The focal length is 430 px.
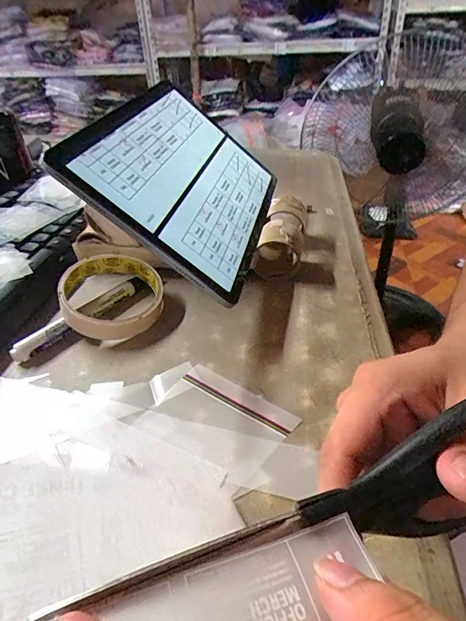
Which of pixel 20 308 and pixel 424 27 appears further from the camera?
pixel 424 27

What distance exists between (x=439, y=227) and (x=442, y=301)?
20.85 inches

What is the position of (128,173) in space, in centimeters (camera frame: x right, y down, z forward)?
(-7.9, -10.4, 32.3)

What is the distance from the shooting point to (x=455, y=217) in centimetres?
189.2

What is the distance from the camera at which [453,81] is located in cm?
198.5

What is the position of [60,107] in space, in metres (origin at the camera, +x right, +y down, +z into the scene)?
(-0.932, -1.094, 2.297)

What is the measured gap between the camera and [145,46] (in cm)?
217.8

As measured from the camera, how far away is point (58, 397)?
298mm

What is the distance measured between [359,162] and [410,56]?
56.7cm

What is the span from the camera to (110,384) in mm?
305

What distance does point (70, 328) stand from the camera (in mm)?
345

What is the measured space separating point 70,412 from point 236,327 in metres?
0.140

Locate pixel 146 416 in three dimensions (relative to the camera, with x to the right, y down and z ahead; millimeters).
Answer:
(-57, 70, 279)

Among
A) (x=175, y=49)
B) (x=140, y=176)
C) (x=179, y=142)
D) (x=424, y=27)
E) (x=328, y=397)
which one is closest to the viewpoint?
(x=328, y=397)

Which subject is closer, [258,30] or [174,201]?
[174,201]

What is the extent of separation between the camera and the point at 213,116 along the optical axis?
7.520 feet

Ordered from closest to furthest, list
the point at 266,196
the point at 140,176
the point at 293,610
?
the point at 293,610, the point at 140,176, the point at 266,196

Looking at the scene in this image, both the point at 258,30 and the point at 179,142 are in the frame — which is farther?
the point at 258,30

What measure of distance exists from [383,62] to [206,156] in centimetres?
199.6

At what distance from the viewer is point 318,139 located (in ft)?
6.692

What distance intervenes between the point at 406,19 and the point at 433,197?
2.643 feet

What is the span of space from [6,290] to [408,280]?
1593 millimetres

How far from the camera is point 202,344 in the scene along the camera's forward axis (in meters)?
0.337
